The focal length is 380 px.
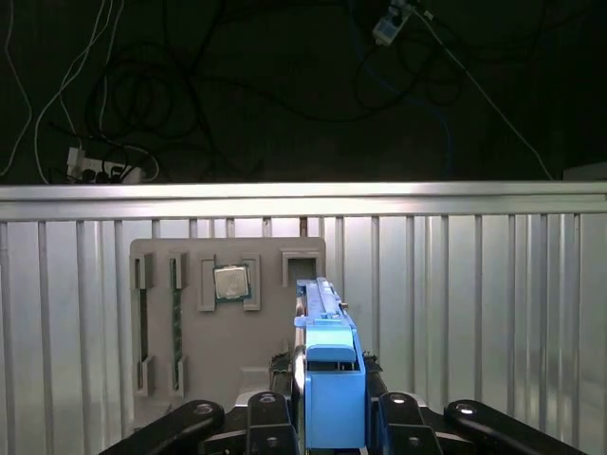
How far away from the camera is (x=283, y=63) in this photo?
3.922 feet

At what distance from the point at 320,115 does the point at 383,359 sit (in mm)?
951

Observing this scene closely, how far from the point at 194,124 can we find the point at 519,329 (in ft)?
3.503

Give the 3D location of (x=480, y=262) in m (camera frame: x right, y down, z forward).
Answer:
(0.200, 0.034, 0.423)

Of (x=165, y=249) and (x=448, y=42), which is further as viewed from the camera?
(x=448, y=42)

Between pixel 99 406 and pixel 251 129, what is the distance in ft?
3.131

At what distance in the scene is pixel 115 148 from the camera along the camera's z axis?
3.881 ft

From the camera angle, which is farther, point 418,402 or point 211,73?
point 211,73

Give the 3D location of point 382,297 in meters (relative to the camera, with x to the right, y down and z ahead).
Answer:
(0.088, 0.072, 0.416)

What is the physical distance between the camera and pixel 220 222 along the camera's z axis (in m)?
0.404

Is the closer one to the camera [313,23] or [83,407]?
[83,407]

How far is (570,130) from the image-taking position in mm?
1280

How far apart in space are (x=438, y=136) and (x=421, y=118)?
0.085 metres

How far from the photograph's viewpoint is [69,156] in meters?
1.147

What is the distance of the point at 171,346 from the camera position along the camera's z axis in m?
0.374

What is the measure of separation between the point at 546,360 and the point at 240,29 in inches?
46.93

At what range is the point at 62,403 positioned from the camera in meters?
0.398

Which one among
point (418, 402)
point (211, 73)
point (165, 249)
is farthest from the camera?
point (211, 73)

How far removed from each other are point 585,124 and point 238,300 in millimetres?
1440

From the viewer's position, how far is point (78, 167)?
1153 mm

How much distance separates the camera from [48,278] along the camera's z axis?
39.3 centimetres

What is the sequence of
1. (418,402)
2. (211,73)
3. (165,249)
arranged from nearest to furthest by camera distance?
(418,402)
(165,249)
(211,73)

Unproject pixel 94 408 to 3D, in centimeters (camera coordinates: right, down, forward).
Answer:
(-22.5, 19.0, 40.0)
